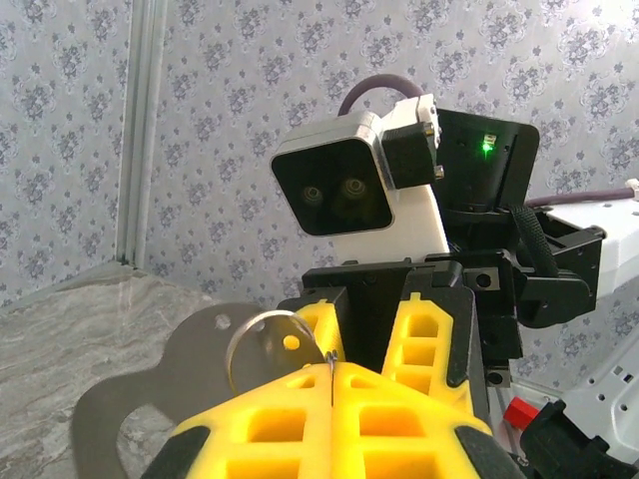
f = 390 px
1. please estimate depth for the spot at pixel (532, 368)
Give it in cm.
70.7 centimeters
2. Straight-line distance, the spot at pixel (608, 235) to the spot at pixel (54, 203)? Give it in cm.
74.7 centimeters
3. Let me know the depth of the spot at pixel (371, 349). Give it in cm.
17.6 centimeters
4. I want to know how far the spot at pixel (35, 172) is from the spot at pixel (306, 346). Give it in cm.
66.6 centimeters
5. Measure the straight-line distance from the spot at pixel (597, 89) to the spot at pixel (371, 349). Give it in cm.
62.8 centimeters
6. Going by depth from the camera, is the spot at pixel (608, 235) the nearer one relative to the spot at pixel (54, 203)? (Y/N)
Y
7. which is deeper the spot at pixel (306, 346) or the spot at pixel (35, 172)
the spot at pixel (35, 172)
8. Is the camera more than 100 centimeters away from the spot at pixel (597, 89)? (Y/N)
N
